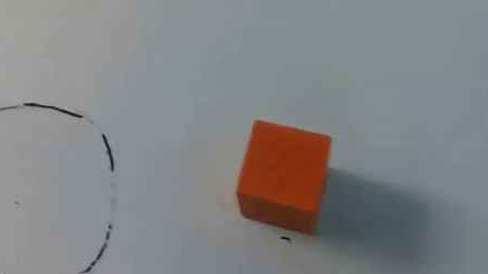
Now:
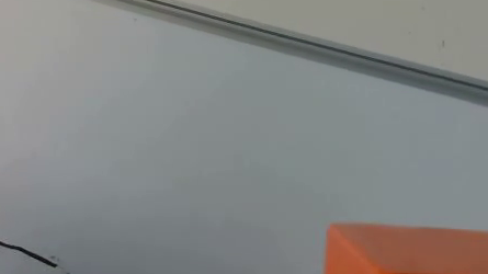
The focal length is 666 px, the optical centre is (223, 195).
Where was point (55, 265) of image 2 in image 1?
[81, 117]
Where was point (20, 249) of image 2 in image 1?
[53, 108]
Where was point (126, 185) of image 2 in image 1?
[132, 53]
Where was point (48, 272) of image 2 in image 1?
[76, 122]
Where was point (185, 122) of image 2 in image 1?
[176, 0]
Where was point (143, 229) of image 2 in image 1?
[148, 84]
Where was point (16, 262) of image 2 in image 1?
[51, 117]
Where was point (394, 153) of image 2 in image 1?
[349, 2]
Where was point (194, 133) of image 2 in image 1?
[184, 7]
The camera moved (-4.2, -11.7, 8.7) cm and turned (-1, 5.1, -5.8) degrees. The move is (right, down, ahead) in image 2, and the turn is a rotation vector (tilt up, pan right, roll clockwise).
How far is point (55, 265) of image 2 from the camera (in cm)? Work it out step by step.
Same point in image 1: (81, 117)
Lens distortion: small
With the camera's turn undone = (81, 117) rotated by (1, -5.1, 5.8) degrees = (27, 86)
Disparity in y = 86 - 265 = -179 px
Pixels from centre = 86 - 195 = -109 px
Depth = (focal length * move down - pixels from centre * move ahead) / disparity = (666 * (-11.7) - (-109) * 8.7) / (-179) = (-7792.2 - (-948.3)) / (-179) = -6843.9 / (-179) = 38.2 cm
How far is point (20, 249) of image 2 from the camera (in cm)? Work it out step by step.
Same point in image 1: (53, 108)
Lens distortion: small
With the camera's turn undone = (53, 108) rotated by (1, -5.1, 5.8) degrees = (-2, 73)
Disparity in y = 73 - 249 = -176 px
Pixels from centre = 73 - 195 = -122 px
Depth = (focal length * move down - pixels from centre * move ahead) / disparity = (666 * (-11.7) - (-122) * 8.7) / (-176) = (-7792.2 - (-1061.4)) / (-176) = -6730.8 / (-176) = 38.2 cm
